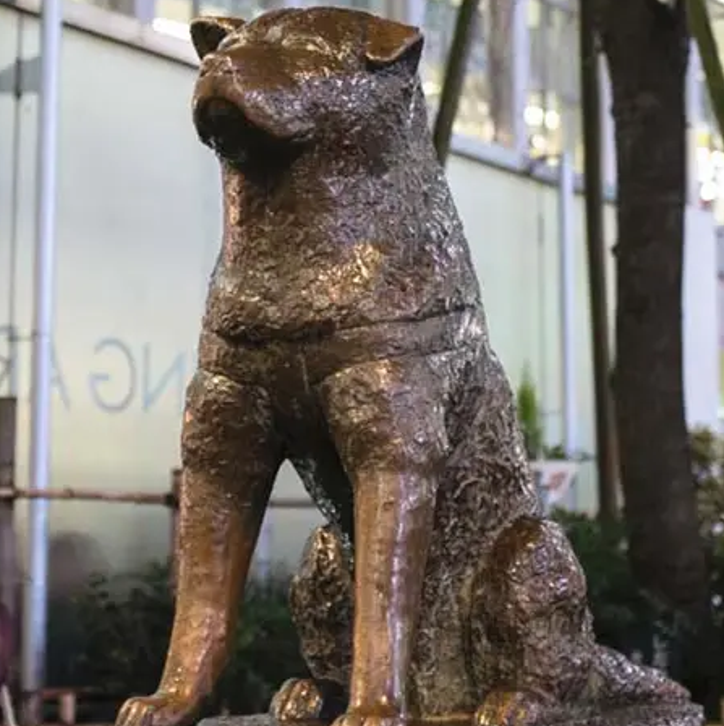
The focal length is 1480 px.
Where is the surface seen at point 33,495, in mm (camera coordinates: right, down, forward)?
(-1052, 423, 4725)

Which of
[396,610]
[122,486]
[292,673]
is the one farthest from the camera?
[122,486]

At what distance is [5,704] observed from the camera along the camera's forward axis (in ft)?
13.0

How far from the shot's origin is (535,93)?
8941 millimetres

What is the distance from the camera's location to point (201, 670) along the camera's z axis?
5.68 ft

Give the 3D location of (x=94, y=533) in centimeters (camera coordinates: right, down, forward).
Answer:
(-100, 64, 553)

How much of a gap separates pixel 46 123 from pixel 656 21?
216 centimetres

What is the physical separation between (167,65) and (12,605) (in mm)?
2278

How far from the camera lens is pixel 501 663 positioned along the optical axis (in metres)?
1.79

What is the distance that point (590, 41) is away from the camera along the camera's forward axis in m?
5.45

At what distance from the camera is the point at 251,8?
619 centimetres

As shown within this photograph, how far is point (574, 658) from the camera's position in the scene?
1.83m

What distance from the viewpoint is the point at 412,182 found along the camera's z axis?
1.75 m

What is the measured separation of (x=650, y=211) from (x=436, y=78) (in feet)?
8.90

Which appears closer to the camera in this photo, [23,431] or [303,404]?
[303,404]

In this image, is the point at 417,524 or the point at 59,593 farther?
the point at 59,593

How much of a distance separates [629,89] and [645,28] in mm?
206

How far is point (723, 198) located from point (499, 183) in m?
4.89

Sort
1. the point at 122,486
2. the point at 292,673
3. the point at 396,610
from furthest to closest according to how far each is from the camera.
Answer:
the point at 122,486 → the point at 292,673 → the point at 396,610

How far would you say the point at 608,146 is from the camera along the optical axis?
9869 mm

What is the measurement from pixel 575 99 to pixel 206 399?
7943mm

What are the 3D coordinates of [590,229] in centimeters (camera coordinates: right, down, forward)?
(85, -50, 556)

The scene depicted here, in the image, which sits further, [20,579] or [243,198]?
[20,579]
